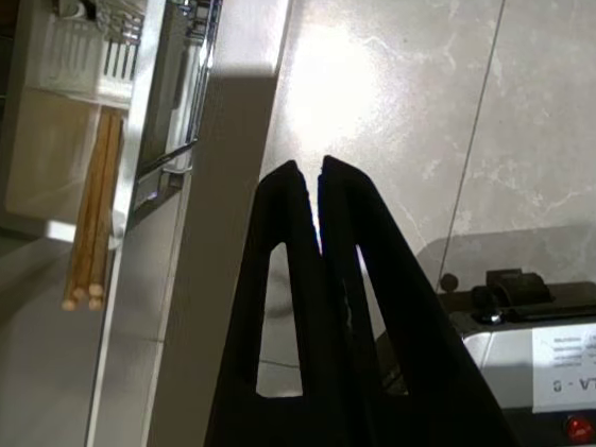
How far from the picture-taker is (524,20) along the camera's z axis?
0.954 m

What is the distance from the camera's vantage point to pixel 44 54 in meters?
0.398

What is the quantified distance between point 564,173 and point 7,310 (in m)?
0.844

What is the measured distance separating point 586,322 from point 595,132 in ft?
1.119

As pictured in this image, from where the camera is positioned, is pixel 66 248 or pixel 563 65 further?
pixel 563 65

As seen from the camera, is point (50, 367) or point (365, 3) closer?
point (50, 367)

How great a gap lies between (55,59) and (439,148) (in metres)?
0.665

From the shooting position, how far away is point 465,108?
38.40 inches

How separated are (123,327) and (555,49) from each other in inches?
27.45

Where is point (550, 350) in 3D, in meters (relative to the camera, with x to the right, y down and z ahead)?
(0.271, 0.138, 0.764)

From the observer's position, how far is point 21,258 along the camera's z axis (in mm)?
373

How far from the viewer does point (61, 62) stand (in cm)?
42.0

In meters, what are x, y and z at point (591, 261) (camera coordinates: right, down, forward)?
(0.419, 0.055, 1.022)

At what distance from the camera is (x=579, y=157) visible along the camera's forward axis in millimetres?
994

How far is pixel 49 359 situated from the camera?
0.417 meters

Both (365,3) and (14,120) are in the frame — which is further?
(365,3)

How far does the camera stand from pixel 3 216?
15.58 inches

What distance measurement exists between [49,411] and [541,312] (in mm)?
559

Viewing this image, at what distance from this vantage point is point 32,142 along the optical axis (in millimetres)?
407

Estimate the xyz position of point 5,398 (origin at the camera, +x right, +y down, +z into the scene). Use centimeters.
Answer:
(-15.2, 9.1, 34.9)

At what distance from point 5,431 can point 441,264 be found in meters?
0.750
